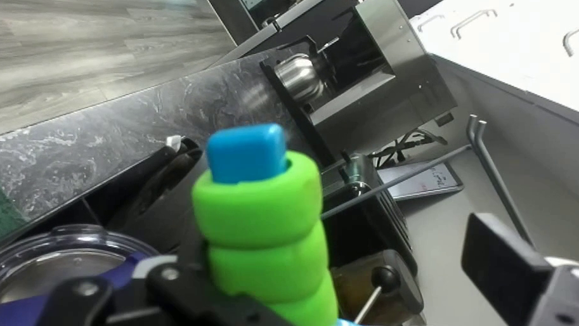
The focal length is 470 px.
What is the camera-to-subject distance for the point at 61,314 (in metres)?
0.094

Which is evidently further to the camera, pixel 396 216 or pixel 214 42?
pixel 214 42

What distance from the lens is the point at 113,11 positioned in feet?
9.870

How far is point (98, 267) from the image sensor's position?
224 millimetres

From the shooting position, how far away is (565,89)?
1.836 ft

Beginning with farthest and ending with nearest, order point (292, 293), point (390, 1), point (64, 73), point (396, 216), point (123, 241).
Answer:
point (64, 73), point (390, 1), point (396, 216), point (123, 241), point (292, 293)

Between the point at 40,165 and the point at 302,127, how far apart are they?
1.172m

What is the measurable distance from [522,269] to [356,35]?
4.646 feet

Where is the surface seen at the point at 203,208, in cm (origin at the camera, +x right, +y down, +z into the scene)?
(-2.3, 1.2, 12.1)

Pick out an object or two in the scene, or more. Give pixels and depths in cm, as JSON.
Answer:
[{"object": "ridged lime-green sleeve", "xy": [262, 233], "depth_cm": 11.7}]

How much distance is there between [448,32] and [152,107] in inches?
44.43

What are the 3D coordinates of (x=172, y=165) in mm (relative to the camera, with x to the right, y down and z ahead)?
(-68, 1, 267)

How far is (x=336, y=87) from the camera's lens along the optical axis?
5.186 ft

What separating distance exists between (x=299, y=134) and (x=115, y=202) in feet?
4.192

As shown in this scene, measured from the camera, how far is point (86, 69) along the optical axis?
7.780 ft

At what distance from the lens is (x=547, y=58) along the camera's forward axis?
701 mm

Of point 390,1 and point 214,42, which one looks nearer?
point 390,1

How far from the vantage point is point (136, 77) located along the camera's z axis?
111.11 inches
